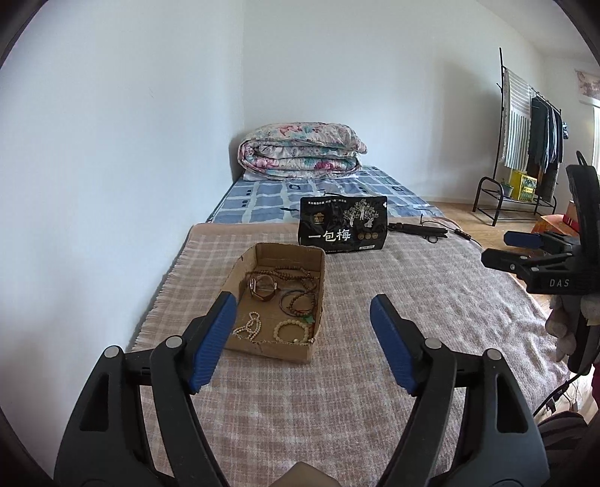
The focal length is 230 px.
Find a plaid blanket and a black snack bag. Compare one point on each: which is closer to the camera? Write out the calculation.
Plaid blanket: pixel (375, 375), depth ~ 29.6 cm
Black snack bag: pixel (343, 224), depth ~ 57.9 cm
Comparison: 29.6 < 57.9
Closer: plaid blanket
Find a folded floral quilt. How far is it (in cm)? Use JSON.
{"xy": [300, 154], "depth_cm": 124.7}
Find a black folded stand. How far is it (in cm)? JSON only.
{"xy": [418, 229], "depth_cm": 68.6}
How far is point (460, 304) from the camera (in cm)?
40.4
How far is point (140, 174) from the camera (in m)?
0.395
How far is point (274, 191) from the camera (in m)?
1.105
